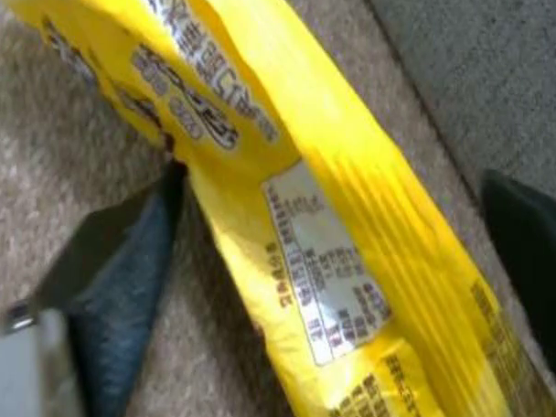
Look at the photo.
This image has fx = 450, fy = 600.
Operator: Could you estimate how far the yellow wrapper at x=302, y=240 is from the camera (m)? Leave out the unit.
Robot: 0.110
Operator: Please estimate how far the surface at x=53, y=101 lies from the yellow wrapper at x=302, y=240. In m, please. Leave out the unit.
Robot: 0.097
Operator: Can you measure the surface at x=485, y=44 to the surface at x=182, y=34 (m)? Leave out the unit.
Robot: 0.120
Operator: Which is closer to the camera if you compare the surface at x=182, y=34 and the surface at x=434, y=1?
Robot: surface at x=182, y=34
Operator: Which is the closer of the two, the surface at x=53, y=101 or the surface at x=433, y=19?
Robot: surface at x=53, y=101
Operator: depth from camera for the surface at x=378, y=264
In m, please. Leave out the unit.
Robot: 0.106
